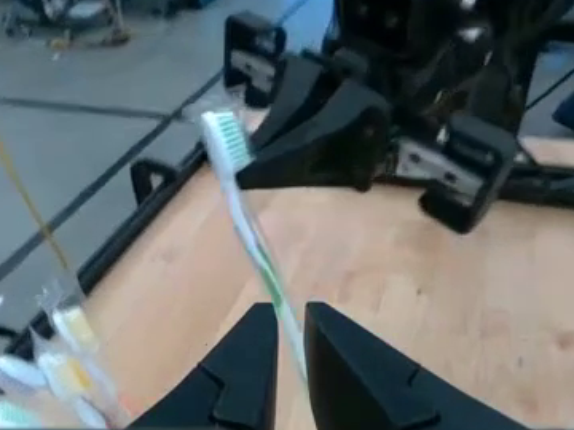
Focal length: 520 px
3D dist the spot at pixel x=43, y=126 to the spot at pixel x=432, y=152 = 302.1 cm.
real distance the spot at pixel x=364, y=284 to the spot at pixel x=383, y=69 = 31.0 cm.
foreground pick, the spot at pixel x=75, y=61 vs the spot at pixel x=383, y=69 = The spot at pixel x=383, y=69.
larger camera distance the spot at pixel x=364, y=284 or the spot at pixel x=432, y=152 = The spot at pixel x=364, y=284.
